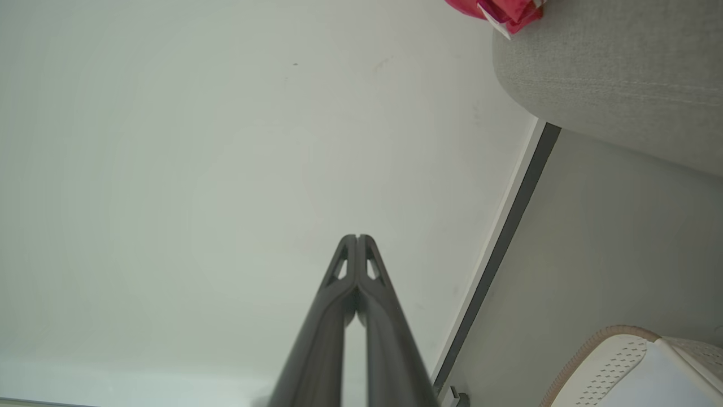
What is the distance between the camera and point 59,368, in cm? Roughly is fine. About 82 centimetres
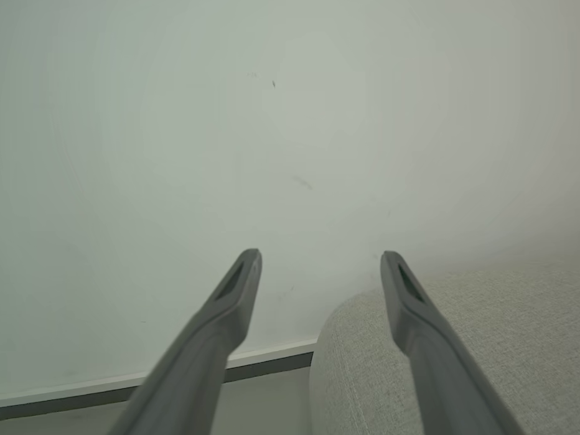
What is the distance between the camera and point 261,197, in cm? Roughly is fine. About 53 centimetres
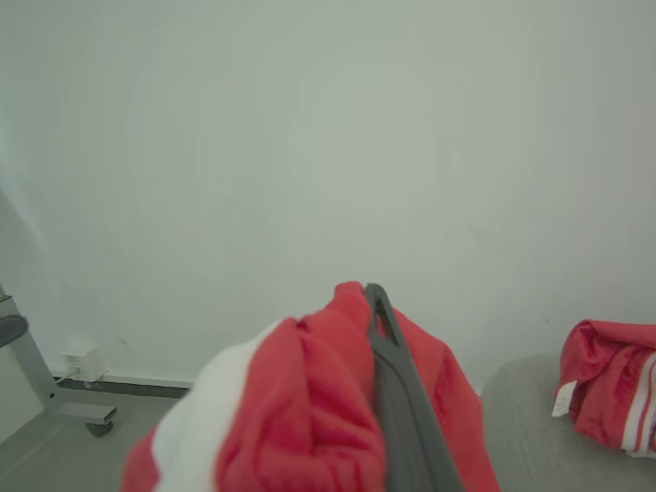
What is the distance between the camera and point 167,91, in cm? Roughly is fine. About 63 centimetres
